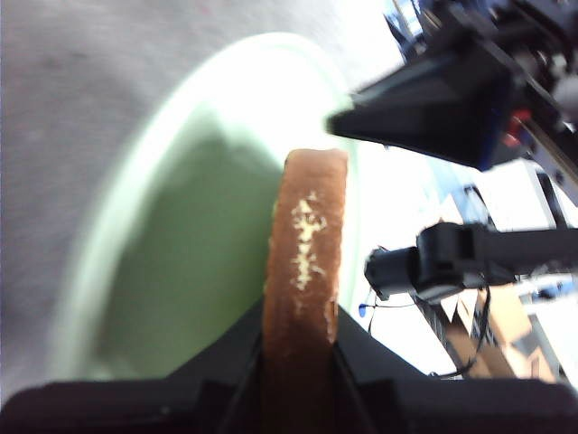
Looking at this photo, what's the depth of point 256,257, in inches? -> 8.8
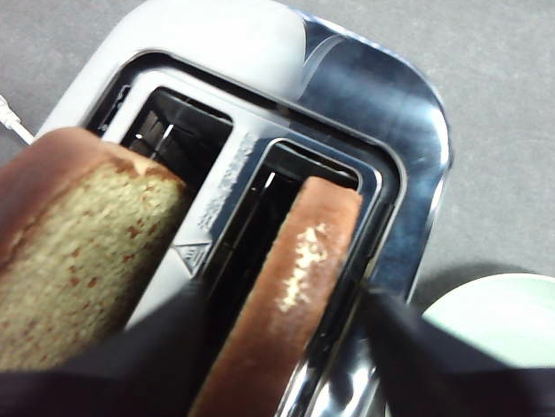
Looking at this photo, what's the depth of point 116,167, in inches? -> 5.4
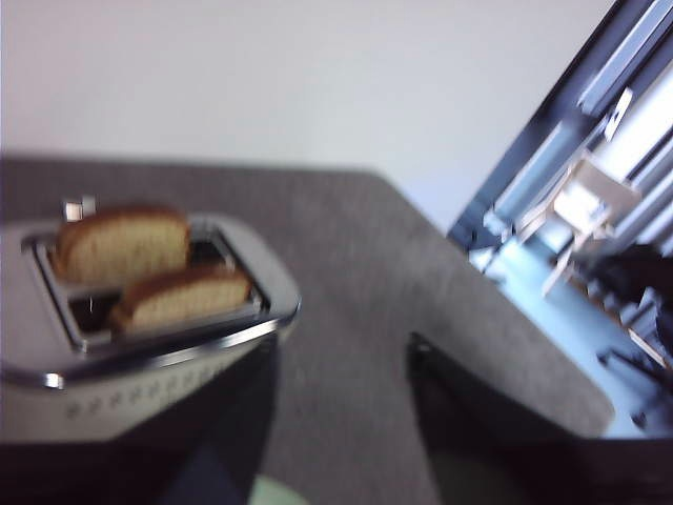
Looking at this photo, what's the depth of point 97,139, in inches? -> 30.2
